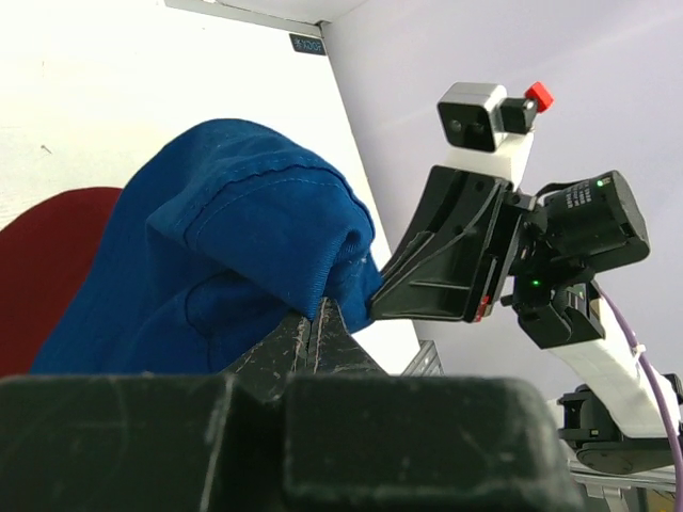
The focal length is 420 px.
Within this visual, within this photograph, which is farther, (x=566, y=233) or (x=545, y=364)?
(x=545, y=364)

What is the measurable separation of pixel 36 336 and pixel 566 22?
0.838 metres

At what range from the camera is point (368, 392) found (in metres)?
0.033

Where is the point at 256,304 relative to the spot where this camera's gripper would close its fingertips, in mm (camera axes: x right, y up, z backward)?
(-23, 0, -5)

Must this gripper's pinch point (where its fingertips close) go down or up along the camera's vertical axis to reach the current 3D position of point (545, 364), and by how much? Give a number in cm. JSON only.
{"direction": "down", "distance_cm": 20.4}

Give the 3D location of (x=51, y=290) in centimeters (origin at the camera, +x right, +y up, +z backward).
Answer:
(-17.5, -1.9, -25.8)

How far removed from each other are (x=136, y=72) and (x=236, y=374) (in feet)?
1.750

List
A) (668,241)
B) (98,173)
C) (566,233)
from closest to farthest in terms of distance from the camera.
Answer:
(566,233), (98,173), (668,241)

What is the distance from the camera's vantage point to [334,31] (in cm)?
88.9

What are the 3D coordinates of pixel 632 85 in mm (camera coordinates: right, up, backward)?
(479, 280, -665)

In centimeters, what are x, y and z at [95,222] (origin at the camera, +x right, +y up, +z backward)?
(-16.5, 2.6, -28.7)

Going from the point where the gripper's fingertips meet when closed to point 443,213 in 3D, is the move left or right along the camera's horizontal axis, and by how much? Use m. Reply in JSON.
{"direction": "right", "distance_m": 0.081}

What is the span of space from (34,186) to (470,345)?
868mm

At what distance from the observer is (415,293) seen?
278 mm

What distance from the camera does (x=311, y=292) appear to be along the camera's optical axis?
13.4cm

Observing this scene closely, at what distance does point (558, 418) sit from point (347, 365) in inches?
22.47

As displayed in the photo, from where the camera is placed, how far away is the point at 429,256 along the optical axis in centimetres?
27.2

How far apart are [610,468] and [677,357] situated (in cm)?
38.4

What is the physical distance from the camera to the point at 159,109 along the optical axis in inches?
20.35

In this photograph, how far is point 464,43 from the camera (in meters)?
0.774

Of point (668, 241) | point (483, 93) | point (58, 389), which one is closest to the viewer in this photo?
point (58, 389)

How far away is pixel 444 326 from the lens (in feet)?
3.216

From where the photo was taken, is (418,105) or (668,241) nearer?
(668,241)

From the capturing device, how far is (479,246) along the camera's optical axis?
0.281 meters

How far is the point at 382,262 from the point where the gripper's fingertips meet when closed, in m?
0.753

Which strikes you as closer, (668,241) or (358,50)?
(668,241)
